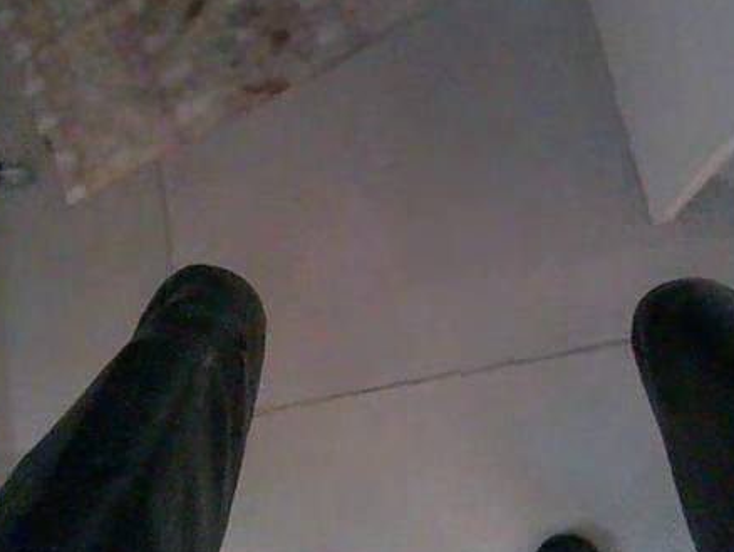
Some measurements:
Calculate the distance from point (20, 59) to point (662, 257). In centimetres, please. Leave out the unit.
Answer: 74.4
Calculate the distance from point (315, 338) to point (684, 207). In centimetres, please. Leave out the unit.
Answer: 37.5
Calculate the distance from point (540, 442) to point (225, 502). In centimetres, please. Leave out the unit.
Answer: 57.0
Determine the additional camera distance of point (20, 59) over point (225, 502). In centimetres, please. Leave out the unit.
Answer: 72.6
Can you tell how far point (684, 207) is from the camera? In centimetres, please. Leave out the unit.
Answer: 62.0
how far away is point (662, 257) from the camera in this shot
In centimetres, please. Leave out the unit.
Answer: 61.8
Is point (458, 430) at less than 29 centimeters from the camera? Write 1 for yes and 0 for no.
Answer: 0
